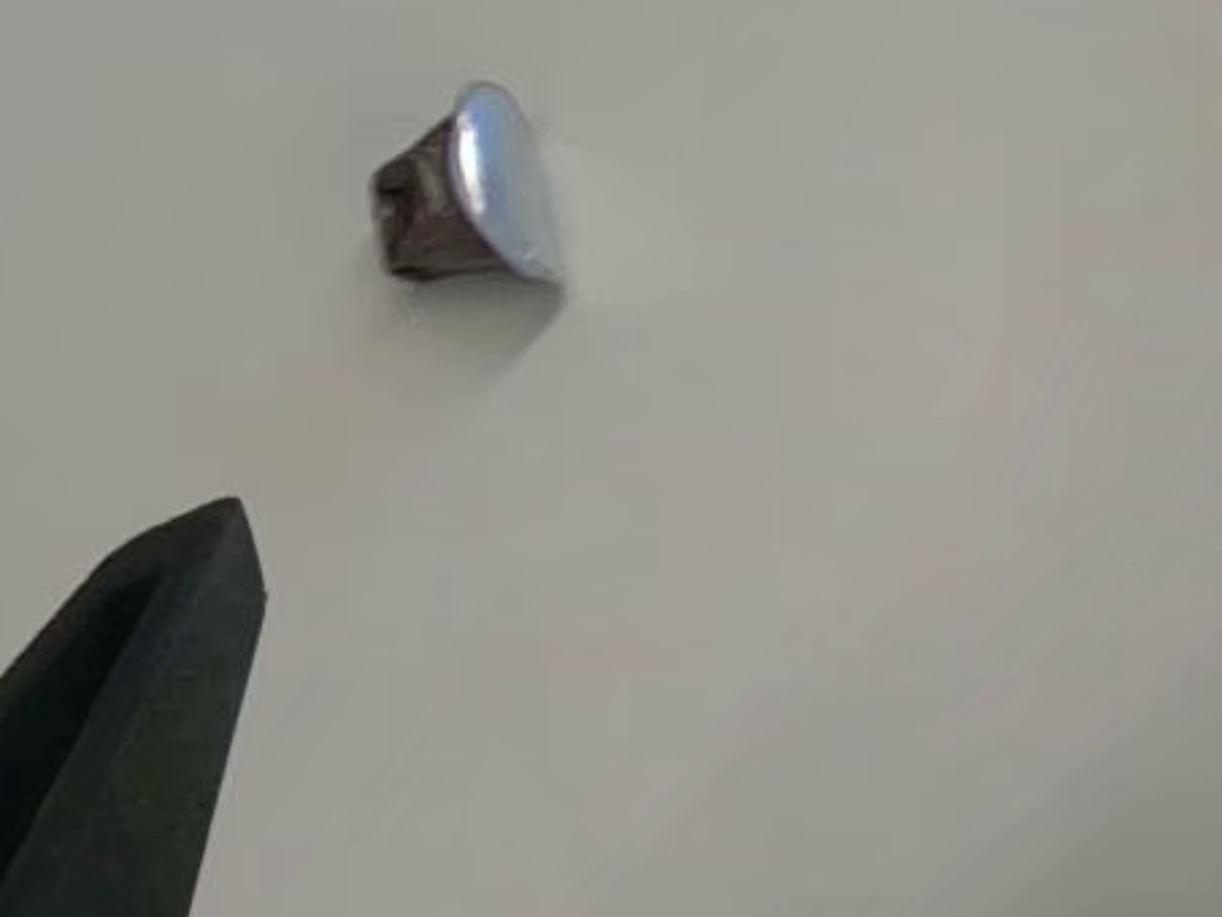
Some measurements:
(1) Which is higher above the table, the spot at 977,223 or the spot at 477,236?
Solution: the spot at 477,236
